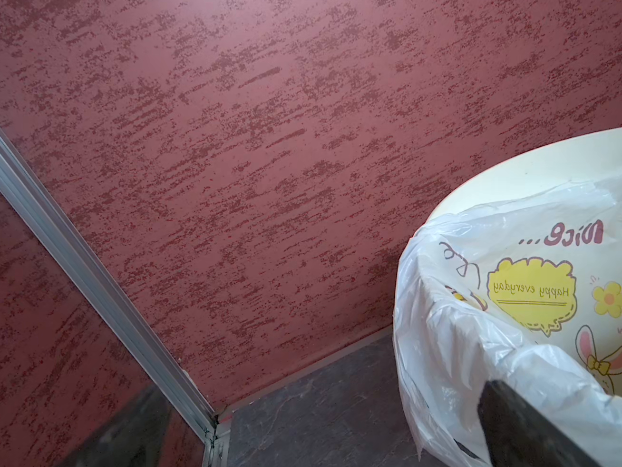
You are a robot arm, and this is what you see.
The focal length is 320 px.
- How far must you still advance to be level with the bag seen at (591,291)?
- Approximately 18.7 cm.
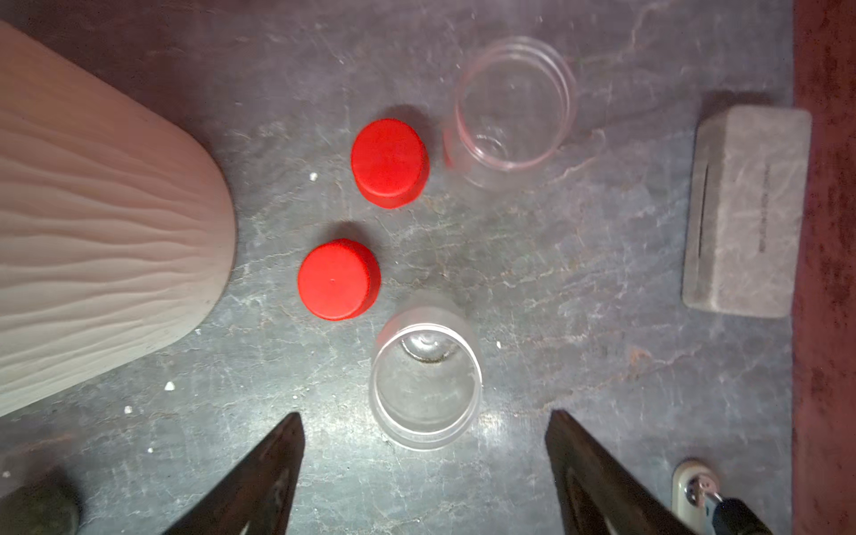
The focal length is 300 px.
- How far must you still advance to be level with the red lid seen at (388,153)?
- Approximately 20.7 cm.
